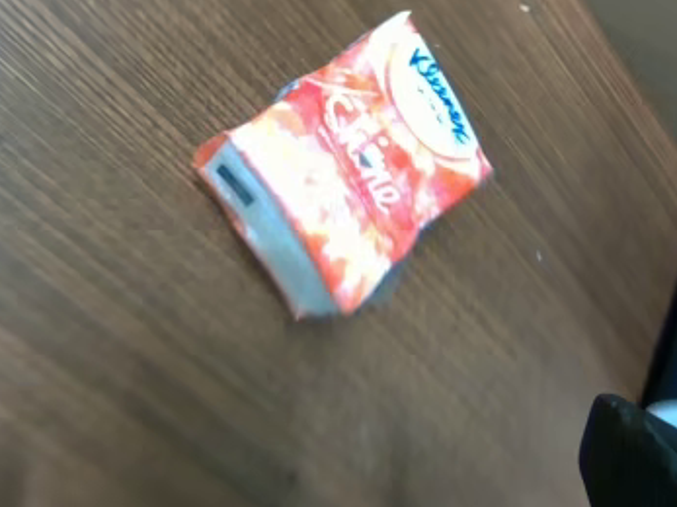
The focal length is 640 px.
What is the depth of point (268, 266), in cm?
17.0
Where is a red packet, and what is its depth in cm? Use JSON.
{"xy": [356, 158], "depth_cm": 16.1}
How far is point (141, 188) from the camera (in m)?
0.166
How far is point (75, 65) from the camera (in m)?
0.161
